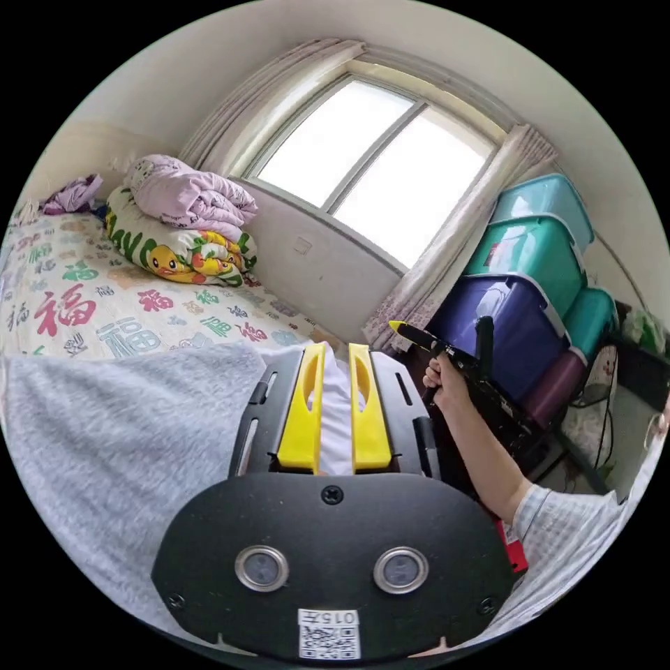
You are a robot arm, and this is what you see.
Operator: Which is nearer in depth, the point at <285, 304> or the point at <489, 280>?
A. the point at <285, 304>
B. the point at <489, 280>
Robot: B. the point at <489, 280>
Operator: In this image, is the point at <377, 198> over 1900 mm away from the camera?
A. Yes
B. No
Robot: B. No
Operator: What's the spatial distance between the point at <271, 415> and the point at <359, 468>?
A. 27 mm
B. 60 mm
C. 40 mm
D. 18 mm
Robot: C. 40 mm
Operator: Depth estimate for the point at <258, 275>, please.
A. 1985 mm
B. 1206 mm
Robot: B. 1206 mm
Operator: how far away is the point at <213, 306> from the camera in this shot
A. 703 mm
B. 1054 mm
C. 468 mm
D. 312 mm
Robot: A. 703 mm
Operator: Please tell me the depth of the point at <359, 468> as seen from the camera.
A. 32 mm
B. 60 mm
Robot: B. 60 mm
Operator: In this picture, how far from the camera is the point at <271, 415>?
A. 123 mm
B. 45 mm
C. 204 mm
D. 75 mm
Robot: D. 75 mm
